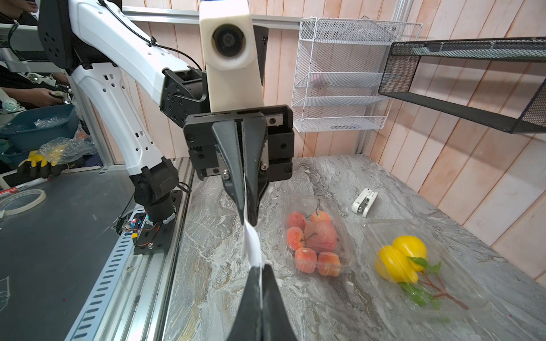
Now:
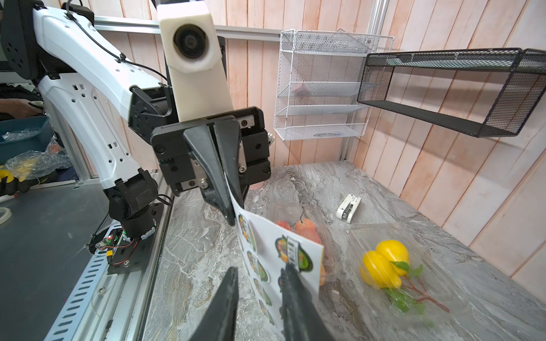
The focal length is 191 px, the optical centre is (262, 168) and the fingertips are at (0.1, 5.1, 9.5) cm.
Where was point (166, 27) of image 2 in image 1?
[206, 27]
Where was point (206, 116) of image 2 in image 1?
[237, 110]
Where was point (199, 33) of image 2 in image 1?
[237, 32]
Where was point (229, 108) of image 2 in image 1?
[259, 104]
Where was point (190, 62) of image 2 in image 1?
[226, 60]
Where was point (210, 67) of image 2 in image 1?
[245, 66]
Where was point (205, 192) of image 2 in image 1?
[225, 183]
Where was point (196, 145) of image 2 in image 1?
[221, 141]
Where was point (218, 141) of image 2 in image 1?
[243, 140]
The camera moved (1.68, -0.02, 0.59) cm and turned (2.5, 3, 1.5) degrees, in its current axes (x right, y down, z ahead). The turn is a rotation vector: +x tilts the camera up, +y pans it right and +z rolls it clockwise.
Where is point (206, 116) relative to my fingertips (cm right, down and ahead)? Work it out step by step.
In image 1: (237, 110)
Lens distortion: small
Without the rotation = (237, 110) rotated by (-2.5, -3, -1.5) degrees = (226, 119)
Parallax in x = 226 − 206 = 20 px
Pixels from centre = 226 − 262 = -36 px
Depth = (focal length × move right − pixels from centre × move ahead) ÷ parallax = (191 × 1.68 − (-36) × 0.59) ÷ 20 = (320.88 − (-21.24)) ÷ 20 = 342.12 ÷ 20 = 17.1 cm
Right of the camera ≈ -5.0 cm
Down from the camera ≈ -4.3 cm
Offset = (right, down, depth) − fingertips = (-5.0, -4.3, 17.1) − (0.1, 5.1, 9.5) = (-5.1, -9.4, 7.6) cm
Between the fingers? no
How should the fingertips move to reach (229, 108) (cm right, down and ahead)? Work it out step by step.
In image 1: (259, 104)
Lens distortion: small
Without the rotation = (259, 104) rotated by (-2.5, -3, -1.5) degrees = (248, 113)
Parallax in x = 248 − 229 = 19 px
Pixels from centre = 248 − 262 = -14 px
Depth = (focal length × move right − pixels from centre × move ahead) ÷ parallax = (191 × 1.68 − (-14) × 0.59) ÷ 19 = (320.88 − (-8.26)) ÷ 19 = 329.14 ÷ 19 = 17.3 cm
Right of the camera ≈ -3.0 cm
Down from the camera ≈ -5.0 cm
Offset = (right, down, depth) − fingertips = (-3.0, -5.0, 17.3) − (0.1, 5.1, 9.5) = (-3.1, -10.1, 7.8) cm
Between the fingers? no
